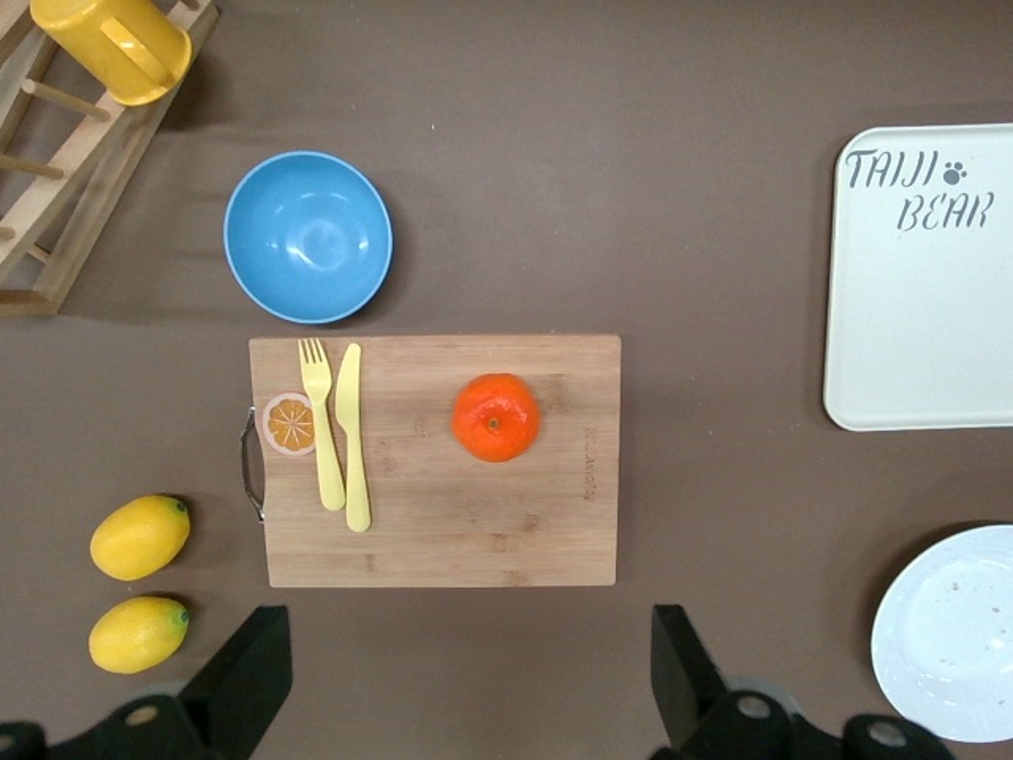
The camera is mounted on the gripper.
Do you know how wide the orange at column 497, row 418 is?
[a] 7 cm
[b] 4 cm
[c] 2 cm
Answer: a
